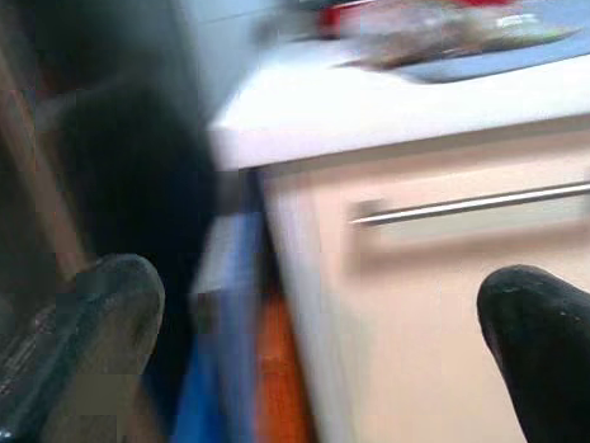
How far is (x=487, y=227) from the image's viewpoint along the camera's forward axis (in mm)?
372

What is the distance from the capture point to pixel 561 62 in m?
0.34

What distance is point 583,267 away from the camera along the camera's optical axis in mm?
392

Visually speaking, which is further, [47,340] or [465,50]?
[465,50]

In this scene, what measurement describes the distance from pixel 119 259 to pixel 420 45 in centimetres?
37.9

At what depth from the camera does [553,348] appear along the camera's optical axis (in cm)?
7.9

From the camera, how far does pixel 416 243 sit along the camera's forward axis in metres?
0.38

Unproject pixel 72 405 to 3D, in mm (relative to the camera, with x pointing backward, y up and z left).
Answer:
(-63, -23, 27)

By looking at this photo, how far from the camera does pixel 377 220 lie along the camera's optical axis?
37.3 cm

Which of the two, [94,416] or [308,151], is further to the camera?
[308,151]

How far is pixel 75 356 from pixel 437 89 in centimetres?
31.5

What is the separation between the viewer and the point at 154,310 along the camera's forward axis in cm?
9.8

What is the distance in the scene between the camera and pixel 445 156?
0.35m

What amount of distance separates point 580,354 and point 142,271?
73 mm

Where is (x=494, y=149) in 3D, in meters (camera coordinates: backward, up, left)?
(-0.344, 0.047, -0.131)

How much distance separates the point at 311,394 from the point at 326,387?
1.6 centimetres

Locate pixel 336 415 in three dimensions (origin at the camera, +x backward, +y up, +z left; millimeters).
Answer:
(-448, -169, -36)

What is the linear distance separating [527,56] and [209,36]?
2.097 feet

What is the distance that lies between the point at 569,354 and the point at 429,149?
28.2 centimetres

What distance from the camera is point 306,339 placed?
0.42 m

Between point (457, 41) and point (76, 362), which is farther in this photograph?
point (457, 41)
